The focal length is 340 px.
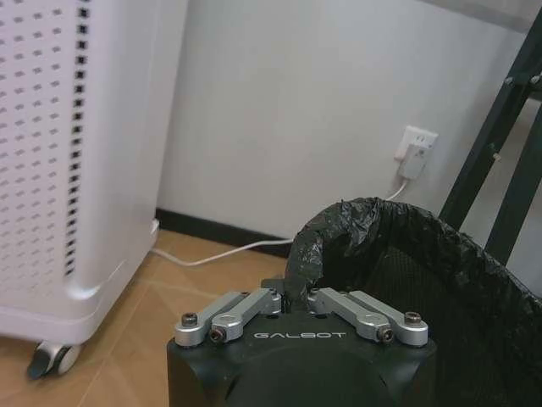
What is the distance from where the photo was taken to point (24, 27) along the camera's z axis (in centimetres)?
30.9

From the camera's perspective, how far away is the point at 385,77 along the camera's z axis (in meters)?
0.778

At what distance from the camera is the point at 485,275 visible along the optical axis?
276 mm

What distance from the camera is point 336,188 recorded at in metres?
0.878

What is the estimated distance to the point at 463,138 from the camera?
0.829m

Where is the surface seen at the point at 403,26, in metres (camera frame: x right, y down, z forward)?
(0.293, -0.406, 0.740)

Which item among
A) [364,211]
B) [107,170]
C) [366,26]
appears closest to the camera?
[364,211]

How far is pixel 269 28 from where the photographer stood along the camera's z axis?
740 millimetres

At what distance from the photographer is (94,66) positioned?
332 mm

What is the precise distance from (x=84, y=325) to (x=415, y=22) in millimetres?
859

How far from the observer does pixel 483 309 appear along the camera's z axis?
27.6 centimetres

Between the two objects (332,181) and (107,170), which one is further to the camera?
(332,181)

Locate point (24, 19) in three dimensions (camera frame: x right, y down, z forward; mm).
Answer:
(-229, -175, 306)

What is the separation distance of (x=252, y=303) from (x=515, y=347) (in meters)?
0.218

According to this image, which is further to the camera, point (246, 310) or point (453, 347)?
point (453, 347)

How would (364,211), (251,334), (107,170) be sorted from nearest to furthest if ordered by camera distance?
(251,334), (364,211), (107,170)

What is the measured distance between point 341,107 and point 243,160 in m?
0.274

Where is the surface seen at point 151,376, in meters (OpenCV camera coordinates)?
(-0.186, 0.257, 0.508)

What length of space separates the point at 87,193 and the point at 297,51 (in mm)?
574

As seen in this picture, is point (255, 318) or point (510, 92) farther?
point (510, 92)

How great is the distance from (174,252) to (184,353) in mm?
734

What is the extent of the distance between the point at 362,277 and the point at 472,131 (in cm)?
72.8

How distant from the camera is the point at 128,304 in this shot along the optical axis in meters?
0.630
